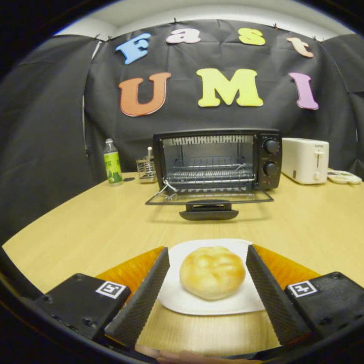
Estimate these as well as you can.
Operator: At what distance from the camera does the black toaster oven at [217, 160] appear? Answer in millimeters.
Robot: 633mm.
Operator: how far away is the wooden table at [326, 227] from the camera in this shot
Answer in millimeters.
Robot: 208mm.
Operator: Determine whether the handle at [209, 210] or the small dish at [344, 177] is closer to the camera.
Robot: The handle.
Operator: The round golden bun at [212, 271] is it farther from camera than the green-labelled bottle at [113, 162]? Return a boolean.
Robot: False
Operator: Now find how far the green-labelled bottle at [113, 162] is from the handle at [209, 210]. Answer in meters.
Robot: 0.464m.
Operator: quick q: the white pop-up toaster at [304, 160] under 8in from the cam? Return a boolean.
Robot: False
